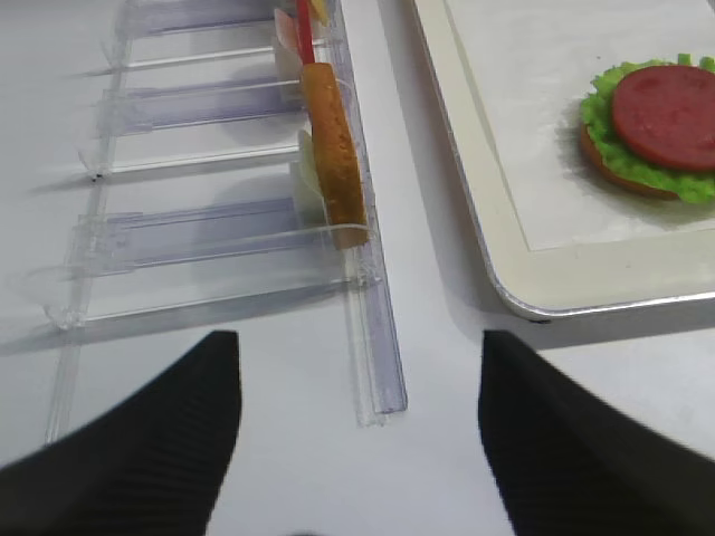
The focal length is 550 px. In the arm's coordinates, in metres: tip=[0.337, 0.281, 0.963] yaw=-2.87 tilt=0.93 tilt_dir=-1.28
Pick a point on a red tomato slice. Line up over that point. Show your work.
Red tomato slice: at (664, 103)
Spot straight below the gripper: (368, 482)
Offset right in the image ≈ 0.184 m
Offset up in the image ≈ 0.208 m
Image right, in the arm's axes = (cos(yaw), sin(yaw)) = (cos(-2.87), sin(-2.87)) = (-0.963, -0.268)
Image up, in the arm's axes = (-sin(yaw), cos(yaw)) = (0.268, -0.963)
Move = offset right × image right + offset up × image up = 0.184 × (-0.963, -0.268) + 0.208 × (0.268, -0.963) = (-0.121, -0.250) m
Goal = tip + move = (0.337, 0.281) + (-0.121, -0.250) = (0.216, 0.031) m
Length of the move = √((-0.121)² + (-0.250)²) = 0.278 m
Lined up to begin with (within 0.02 m)? 0.278 ≥ 0.02, so no
